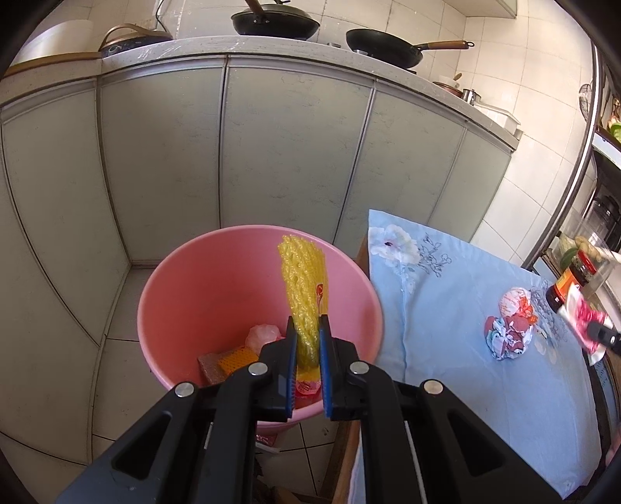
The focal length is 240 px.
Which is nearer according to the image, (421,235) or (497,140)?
(421,235)

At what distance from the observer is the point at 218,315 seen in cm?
32.8

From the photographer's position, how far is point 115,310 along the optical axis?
60.4cm

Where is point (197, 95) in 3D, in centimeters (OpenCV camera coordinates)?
(-28.0, -42.2, 44.6)

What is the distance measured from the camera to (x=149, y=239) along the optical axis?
0.691 metres

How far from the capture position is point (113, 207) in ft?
1.863

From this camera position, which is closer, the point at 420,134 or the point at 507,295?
the point at 507,295

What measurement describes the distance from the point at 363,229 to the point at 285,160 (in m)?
0.392

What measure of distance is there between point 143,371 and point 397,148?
1.015 meters

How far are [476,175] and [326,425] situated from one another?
1.061 m

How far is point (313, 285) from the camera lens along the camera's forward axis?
0.123 meters

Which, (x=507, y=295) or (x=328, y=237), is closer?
(x=507, y=295)

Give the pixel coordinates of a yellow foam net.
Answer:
(303, 279)

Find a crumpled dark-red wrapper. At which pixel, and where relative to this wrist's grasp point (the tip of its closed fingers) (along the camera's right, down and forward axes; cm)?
[509, 337], offset (22.3, 4.8, 5.7)

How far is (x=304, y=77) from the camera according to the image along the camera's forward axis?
0.475 m

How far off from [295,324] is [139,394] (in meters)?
0.657

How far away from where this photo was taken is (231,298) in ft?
1.085

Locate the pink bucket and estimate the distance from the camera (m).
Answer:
[175,264], 0.228 m

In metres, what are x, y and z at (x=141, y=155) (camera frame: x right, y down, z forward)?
(-0.472, -0.305, 0.502)

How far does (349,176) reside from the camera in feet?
2.318
